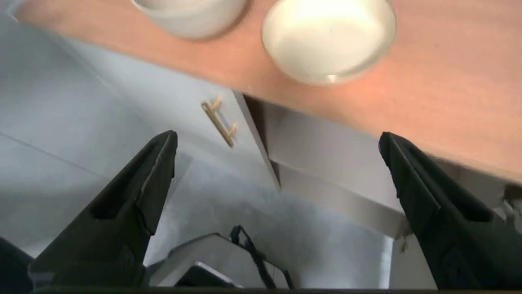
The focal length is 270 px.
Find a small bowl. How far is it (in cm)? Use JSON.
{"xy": [329, 37], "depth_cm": 33.0}
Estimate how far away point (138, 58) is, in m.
0.381
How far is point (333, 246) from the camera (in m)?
0.956
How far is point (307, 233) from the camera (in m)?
0.985
